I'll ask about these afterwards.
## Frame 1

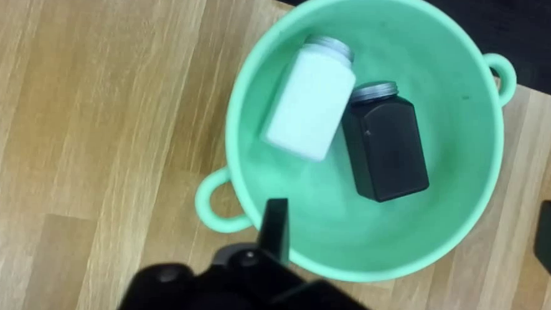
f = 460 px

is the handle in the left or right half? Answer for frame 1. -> Right.
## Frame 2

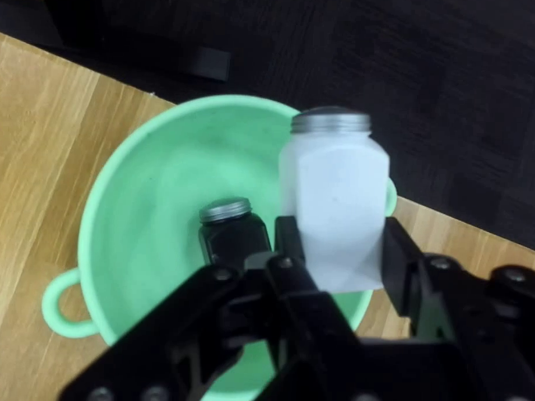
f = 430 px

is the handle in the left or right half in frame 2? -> Left.
